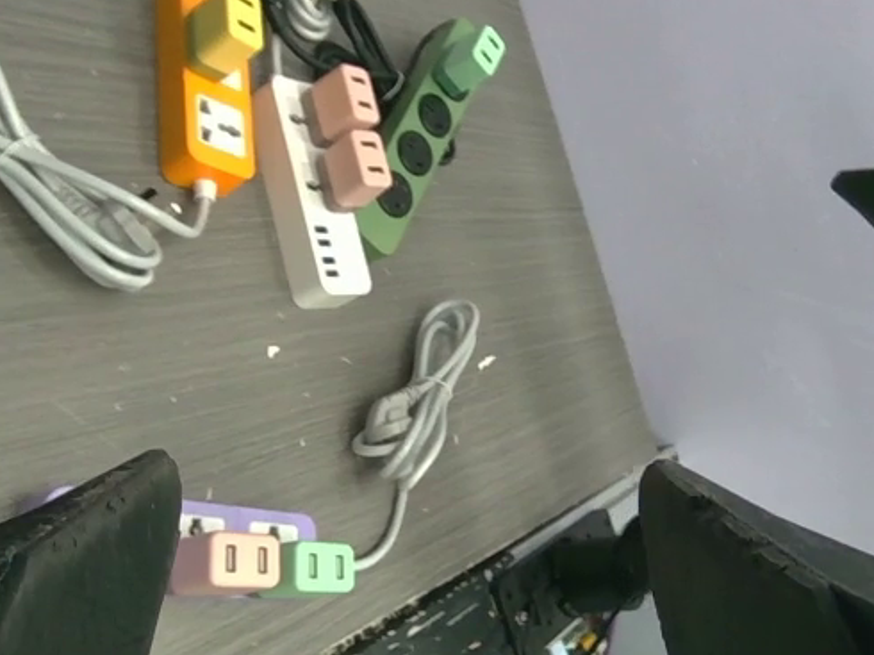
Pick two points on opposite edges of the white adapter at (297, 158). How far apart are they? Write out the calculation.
Actual size ≈ 16.1 cm
Edge pixels: (275, 77), (337, 306)
Apparent size = √((337 − 275)² + (306 − 77)²) = 237 px
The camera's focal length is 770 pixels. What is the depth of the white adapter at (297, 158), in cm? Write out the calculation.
Depth = focal length × actual size ÷ apparent size = 770 × 16.1 ÷ 237 = 52.3 cm
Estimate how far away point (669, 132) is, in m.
0.843
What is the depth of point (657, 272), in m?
0.876
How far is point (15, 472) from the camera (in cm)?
36.7
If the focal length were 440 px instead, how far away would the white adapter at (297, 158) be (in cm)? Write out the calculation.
Depth = focal length × actual size ÷ apparent size = 440 × 16.1 ÷ 237 = 29.9 cm
